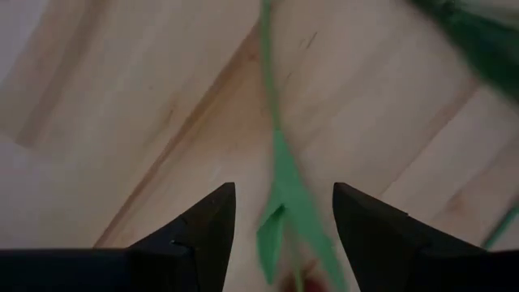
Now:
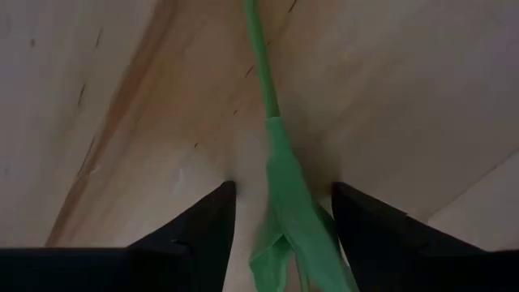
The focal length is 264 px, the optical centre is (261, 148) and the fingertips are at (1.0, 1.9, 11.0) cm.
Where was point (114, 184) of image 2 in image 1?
[172, 174]
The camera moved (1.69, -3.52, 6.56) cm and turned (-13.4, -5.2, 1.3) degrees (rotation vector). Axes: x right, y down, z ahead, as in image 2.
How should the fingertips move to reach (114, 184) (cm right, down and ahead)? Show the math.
In image 1: (172, 174)
Lens distortion: small
Without the rotation = (172, 174) rotated by (13.4, 5.2, -1.3) degrees = (198, 114)
Shift in x = 198 - 114 = 84 px
Pixels from centre = 198 - 261 = -63 px
Depth = (focal length · move right - pixels from centre · move ahead) / shift = (264 · 1.69 - (-63) · 6.56) / 84 = (446.16 - (-413.28)) / 84 = 859.44 / 84 = 10.2 cm
Right of the camera = (x - centre x) · depth / focal length = (114 - 261) · 10.2 / 264 = -5.7 cm
Down from the camera = (y - centre y) · depth / focal length = (184 - 148) · 10.2 / 264 = 1.4 cm
From the fingertips = (right, down, depth) - fingertips = (-5.7, 1.4, 10.2) - (1.0, 1.9, 11.0) = (-6.7, -0.5, -0.8) cm
Would the fingertips close on that exact spot? no
